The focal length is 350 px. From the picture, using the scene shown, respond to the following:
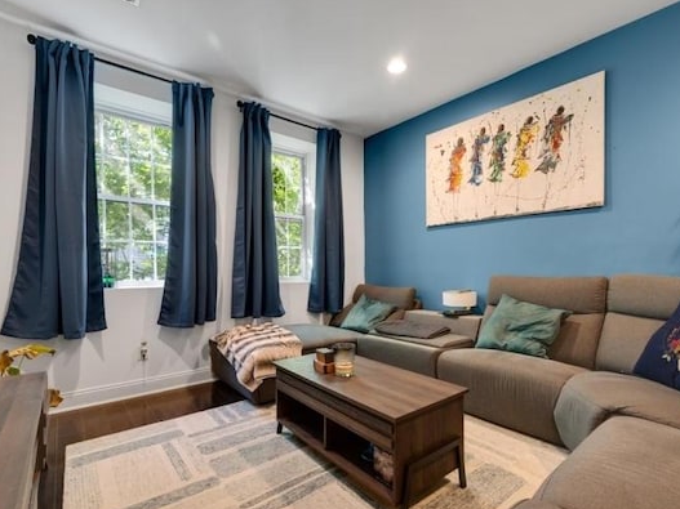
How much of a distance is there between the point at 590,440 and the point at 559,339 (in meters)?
1.28

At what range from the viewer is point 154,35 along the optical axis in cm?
265

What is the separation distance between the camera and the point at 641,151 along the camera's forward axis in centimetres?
239

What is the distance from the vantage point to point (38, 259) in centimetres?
251

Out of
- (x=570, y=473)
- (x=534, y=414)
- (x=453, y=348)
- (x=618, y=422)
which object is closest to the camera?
(x=570, y=473)

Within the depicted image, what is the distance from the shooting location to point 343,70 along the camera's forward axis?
3.07 meters

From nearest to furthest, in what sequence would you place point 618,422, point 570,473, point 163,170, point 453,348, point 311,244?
1. point 570,473
2. point 618,422
3. point 453,348
4. point 163,170
5. point 311,244

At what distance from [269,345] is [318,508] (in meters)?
1.33

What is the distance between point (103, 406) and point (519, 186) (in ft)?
12.5

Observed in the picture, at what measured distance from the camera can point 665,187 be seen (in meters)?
2.29

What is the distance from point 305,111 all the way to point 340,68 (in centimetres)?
94

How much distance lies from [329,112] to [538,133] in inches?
83.5

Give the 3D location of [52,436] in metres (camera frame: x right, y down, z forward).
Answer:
(-1.82, 1.15, 2.23)

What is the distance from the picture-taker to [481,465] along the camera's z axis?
1807mm

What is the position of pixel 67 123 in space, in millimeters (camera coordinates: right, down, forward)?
(-1977, -954, 2623)

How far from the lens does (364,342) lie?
327 cm

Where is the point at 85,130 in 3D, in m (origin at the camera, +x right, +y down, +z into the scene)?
(-1.89, -0.92, 2.68)

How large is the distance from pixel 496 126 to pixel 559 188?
2.70 ft

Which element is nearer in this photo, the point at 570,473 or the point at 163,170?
the point at 570,473

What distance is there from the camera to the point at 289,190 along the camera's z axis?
4.28 metres

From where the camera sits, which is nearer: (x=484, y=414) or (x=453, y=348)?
(x=484, y=414)

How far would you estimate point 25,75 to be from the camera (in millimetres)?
2558

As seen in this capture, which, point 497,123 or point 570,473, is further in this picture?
point 497,123
